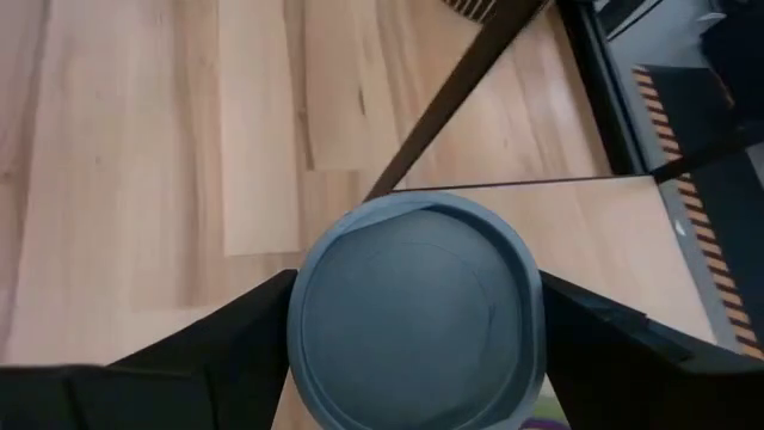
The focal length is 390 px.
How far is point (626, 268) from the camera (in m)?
0.22
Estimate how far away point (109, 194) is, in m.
0.21
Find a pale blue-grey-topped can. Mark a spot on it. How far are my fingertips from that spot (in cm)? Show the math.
Where the fingertips would meet: pixel (417, 282), depth ~ 10.9 cm
Pale blue-grey-topped can: pixel (418, 308), depth ~ 9.3 cm
Forward = object depth - fingertip depth = 9.3 - 10.9 = -1.6 cm
Right of the fingertips ~ -0.1 cm
Down from the fingertips ~ 0.4 cm
Distance = sqrt(forward**2 + right**2 + down**2) = sqrt((-1.6)**2 + (-0.1)**2 + 0.4**2) = 1.7 cm
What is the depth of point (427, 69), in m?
0.29
